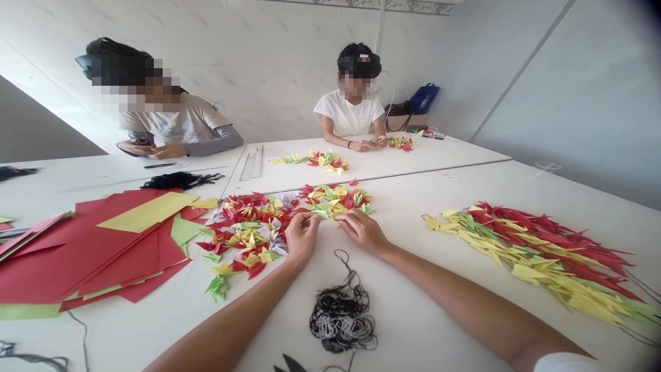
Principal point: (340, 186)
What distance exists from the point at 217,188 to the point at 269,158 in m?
0.273

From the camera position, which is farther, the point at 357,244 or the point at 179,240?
the point at 179,240

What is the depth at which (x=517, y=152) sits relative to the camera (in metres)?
1.047

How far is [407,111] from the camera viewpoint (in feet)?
6.150

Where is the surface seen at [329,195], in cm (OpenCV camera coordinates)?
(-3.6, 3.9, 51.3)

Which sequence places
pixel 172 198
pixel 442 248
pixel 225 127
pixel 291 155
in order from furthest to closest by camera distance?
pixel 225 127
pixel 291 155
pixel 172 198
pixel 442 248

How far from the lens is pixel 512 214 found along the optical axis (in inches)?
17.63

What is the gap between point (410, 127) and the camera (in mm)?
1131

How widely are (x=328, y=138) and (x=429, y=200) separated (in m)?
0.694

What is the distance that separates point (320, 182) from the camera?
0.579m

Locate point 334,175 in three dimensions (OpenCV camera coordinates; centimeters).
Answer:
(-2.6, -5.7, 62.1)

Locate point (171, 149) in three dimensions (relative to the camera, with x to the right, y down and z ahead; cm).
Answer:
(-71.6, -20.7, 68.6)

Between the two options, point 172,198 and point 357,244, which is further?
point 172,198

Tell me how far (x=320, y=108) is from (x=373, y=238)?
0.952m

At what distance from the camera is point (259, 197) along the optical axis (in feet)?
1.706

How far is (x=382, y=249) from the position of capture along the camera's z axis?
1.054 ft

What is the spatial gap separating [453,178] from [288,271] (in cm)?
67.9

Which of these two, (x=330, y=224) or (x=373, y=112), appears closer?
(x=330, y=224)

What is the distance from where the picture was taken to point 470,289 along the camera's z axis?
263 mm

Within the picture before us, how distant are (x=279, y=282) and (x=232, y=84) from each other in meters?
2.118

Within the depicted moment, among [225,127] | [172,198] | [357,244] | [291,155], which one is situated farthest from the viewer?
[225,127]

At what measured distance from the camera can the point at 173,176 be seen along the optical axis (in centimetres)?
59.0

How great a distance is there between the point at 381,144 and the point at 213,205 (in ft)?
2.519
